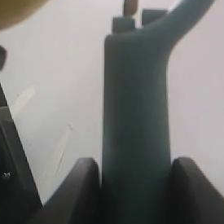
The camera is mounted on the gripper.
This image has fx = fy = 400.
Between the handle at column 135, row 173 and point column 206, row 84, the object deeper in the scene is point column 206, row 84.
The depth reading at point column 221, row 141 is 30.3cm.
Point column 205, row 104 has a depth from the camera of 32.1cm.
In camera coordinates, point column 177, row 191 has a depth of 10.1cm.
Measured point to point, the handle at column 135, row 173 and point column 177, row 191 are 1.1cm apart.
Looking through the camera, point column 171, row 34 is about 11.2cm away.
